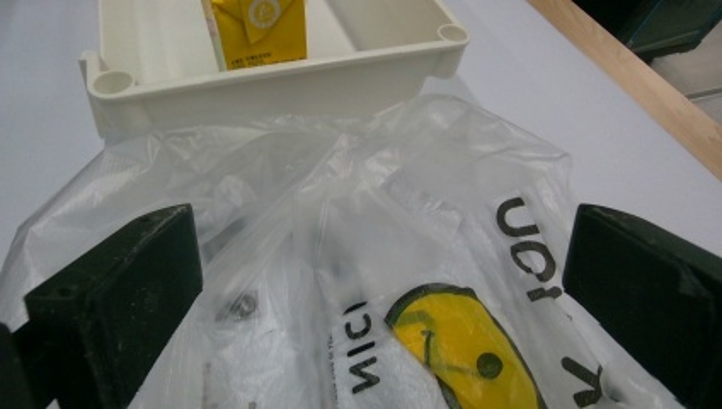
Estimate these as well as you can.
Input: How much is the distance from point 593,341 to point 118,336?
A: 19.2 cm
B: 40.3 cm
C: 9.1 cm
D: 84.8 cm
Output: A
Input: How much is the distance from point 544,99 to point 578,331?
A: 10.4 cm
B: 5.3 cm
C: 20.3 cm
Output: C
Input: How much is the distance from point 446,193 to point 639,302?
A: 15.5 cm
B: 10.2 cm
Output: A
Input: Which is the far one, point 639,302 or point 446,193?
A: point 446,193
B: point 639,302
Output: A
